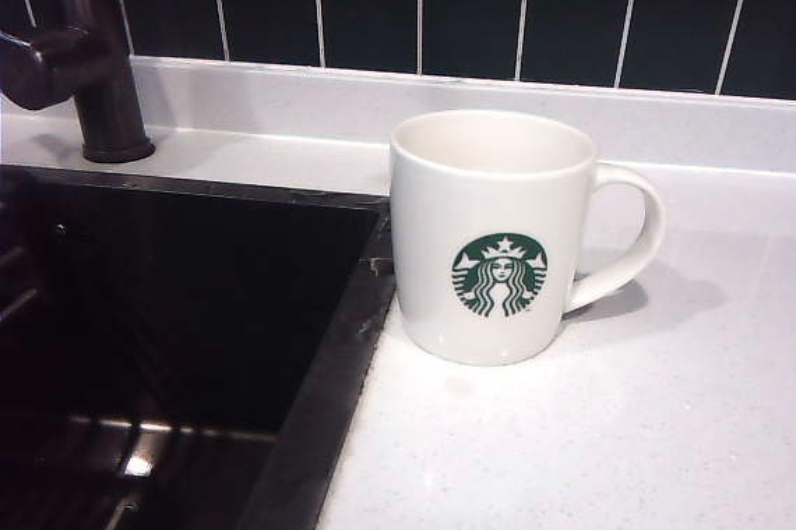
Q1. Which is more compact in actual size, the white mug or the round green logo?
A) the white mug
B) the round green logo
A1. B

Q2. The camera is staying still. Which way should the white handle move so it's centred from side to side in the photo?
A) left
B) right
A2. A

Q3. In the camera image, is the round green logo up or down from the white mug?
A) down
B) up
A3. A

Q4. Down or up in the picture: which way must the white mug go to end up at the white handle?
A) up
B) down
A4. B

